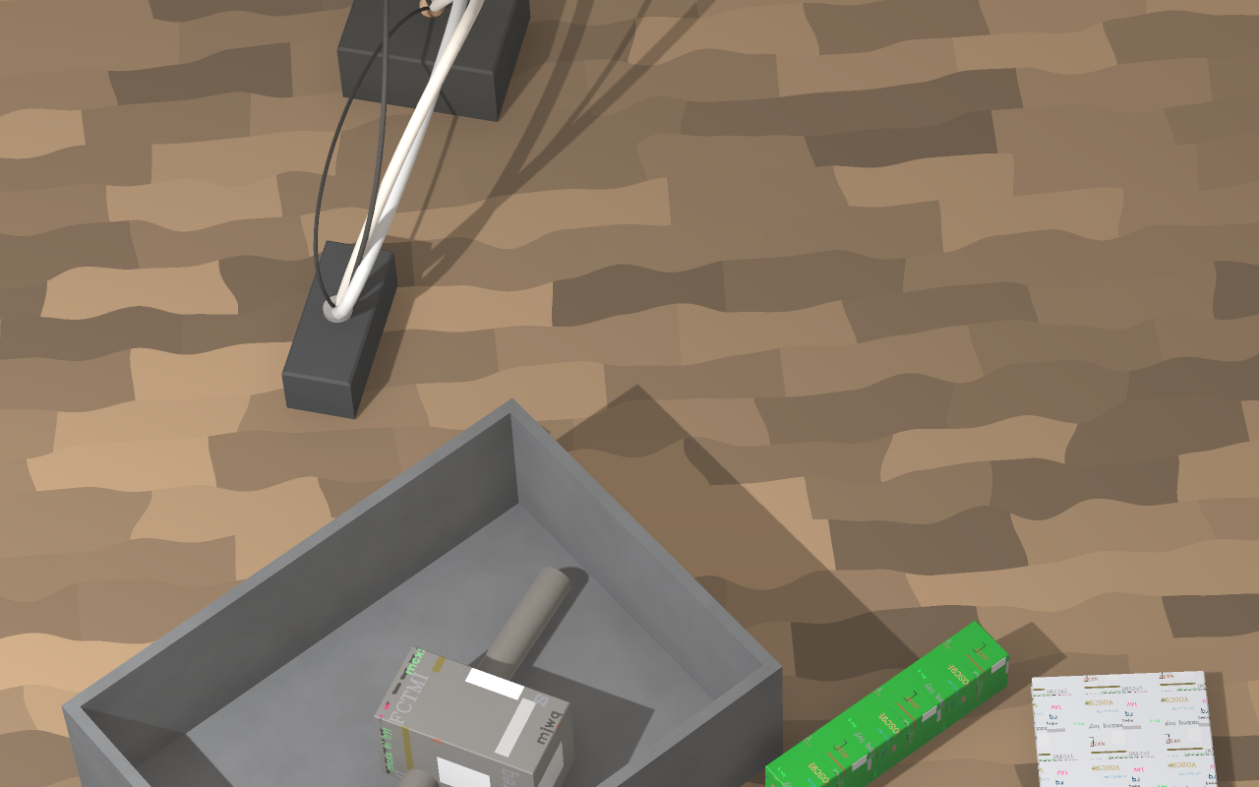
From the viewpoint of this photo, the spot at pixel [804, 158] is 11.8 ft away.
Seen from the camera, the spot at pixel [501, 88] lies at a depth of 11.9 ft.
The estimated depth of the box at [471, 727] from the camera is 10.5 ft.
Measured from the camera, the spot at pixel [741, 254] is 11.6 ft away.
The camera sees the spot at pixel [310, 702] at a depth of 10.9 ft.
